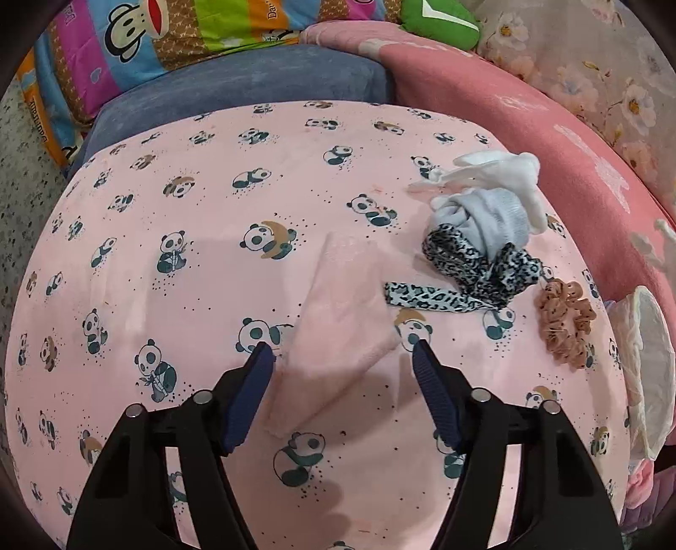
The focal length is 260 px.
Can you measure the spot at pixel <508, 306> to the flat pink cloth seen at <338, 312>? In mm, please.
119 mm

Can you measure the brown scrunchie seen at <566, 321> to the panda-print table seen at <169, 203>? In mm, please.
320 mm

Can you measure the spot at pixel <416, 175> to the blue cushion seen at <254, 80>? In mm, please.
398 mm

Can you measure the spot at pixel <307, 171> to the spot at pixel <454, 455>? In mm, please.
225 mm

